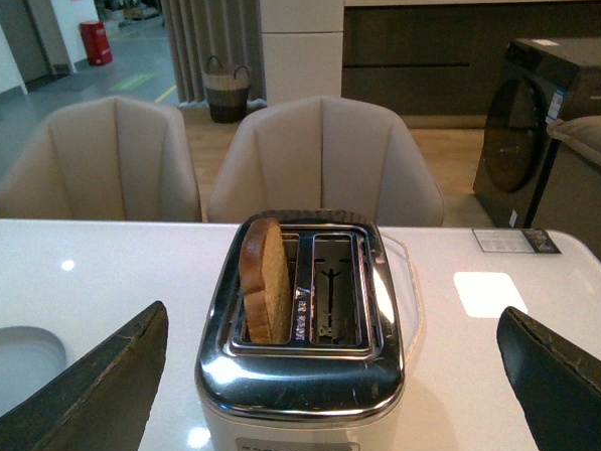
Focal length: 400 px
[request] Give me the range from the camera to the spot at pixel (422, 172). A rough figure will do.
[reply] about 850 millimetres
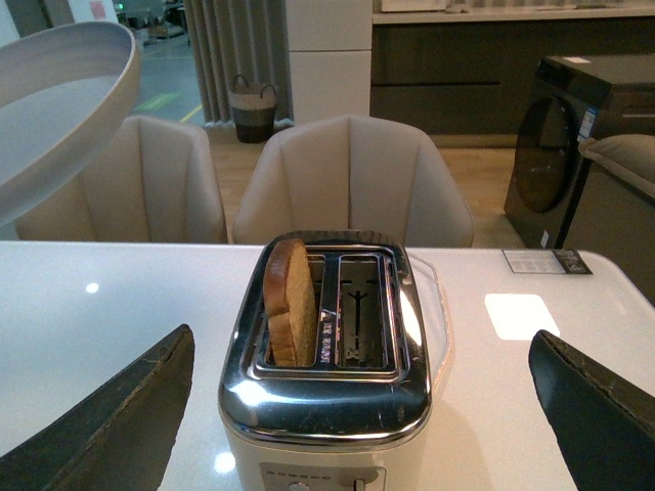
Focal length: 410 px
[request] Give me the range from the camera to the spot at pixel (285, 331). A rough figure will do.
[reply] about 316 millimetres
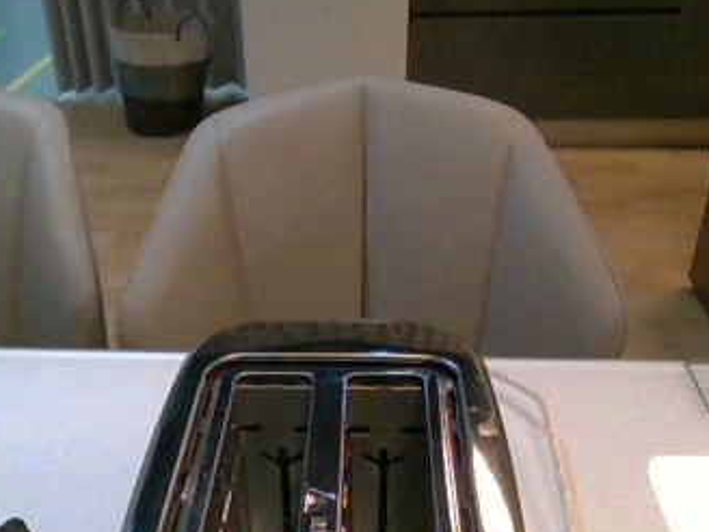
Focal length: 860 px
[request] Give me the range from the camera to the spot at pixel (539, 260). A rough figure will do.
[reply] about 884 millimetres
